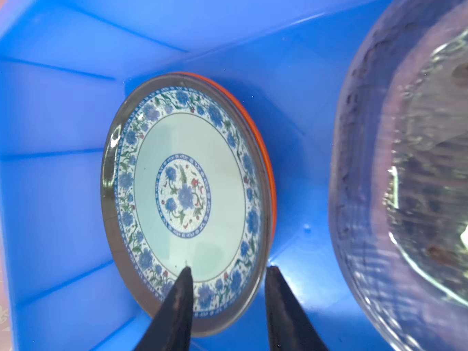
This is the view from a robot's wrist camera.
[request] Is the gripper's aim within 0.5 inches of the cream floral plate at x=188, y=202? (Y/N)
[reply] N
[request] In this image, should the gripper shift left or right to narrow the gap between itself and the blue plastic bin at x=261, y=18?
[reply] right
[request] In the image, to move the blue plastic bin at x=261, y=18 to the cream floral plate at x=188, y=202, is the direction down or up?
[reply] down
